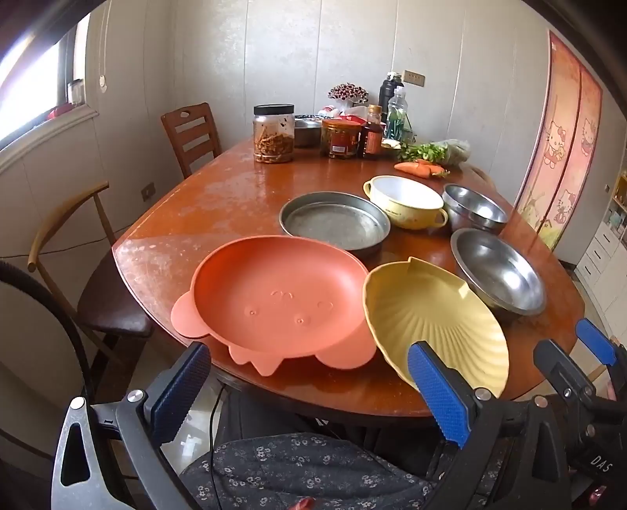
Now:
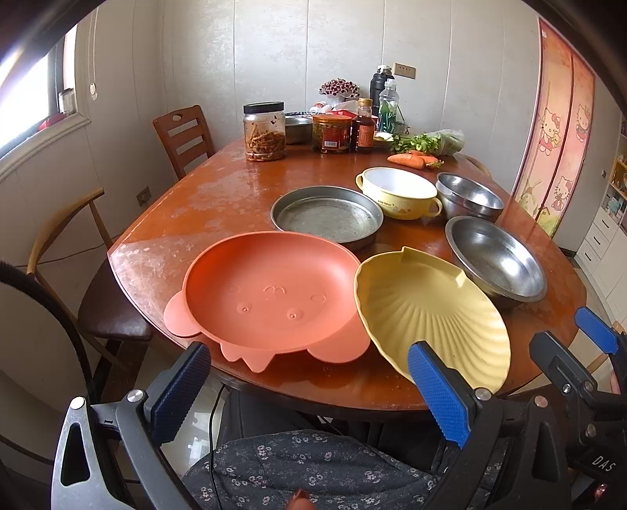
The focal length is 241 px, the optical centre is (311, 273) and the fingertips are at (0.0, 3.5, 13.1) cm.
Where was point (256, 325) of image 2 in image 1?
[264, 329]
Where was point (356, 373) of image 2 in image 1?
[358, 379]
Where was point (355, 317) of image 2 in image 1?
[363, 325]
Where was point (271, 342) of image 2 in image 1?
[279, 346]
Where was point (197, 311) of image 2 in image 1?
[205, 312]
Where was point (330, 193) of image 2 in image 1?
[337, 199]
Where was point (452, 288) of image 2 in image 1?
[455, 300]
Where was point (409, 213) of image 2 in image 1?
[416, 223]
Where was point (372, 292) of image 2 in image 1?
[379, 301]
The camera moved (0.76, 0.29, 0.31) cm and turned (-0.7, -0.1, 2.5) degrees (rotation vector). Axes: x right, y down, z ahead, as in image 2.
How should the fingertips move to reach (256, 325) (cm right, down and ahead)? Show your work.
Match in image 1: (264, 329)
Lens distortion: small
Without the rotation = (264, 329) rotated by (0.7, 0.1, -2.5) degrees = (267, 328)
Parallax in x = 267 - 256 = 11 px
Pixels from centre = 267 - 311 = -44 px
Depth = (focal length × move right - pixels from centre × move ahead) / parallax = (241 × 0.76 - (-44) × 0.31) / 11 = (183.16 - (-13.64)) / 11 = 196.8 / 11 = 17.9 cm
Right of the camera ≈ -4.2 cm
Down from the camera ≈ 4.0 cm
Offset = (right, down, depth) - fingertips = (-4.2, 4.0, 17.9) - (0.0, 3.5, 13.1) = (-4.2, 0.5, 4.8) cm
Would closing now pinch that exact spot? no
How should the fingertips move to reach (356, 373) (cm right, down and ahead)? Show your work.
Match in image 1: (358, 379)
Lens distortion: small
Without the rotation = (358, 379) rotated by (0.7, 0.1, -2.5) degrees = (363, 373)
Parallax in x = 363 - 356 = 7 px, too small to triangulate
Depth by eye ≈ 16.6 cm
Right of the camera ≈ 3.4 cm
Down from the camera ≈ 7.4 cm
Offset = (right, down, depth) - fingertips = (3.4, 7.4, 16.6) - (0.0, 3.5, 13.1) = (3.4, 3.9, 3.5) cm
Would closing now pinch that exact spot? no
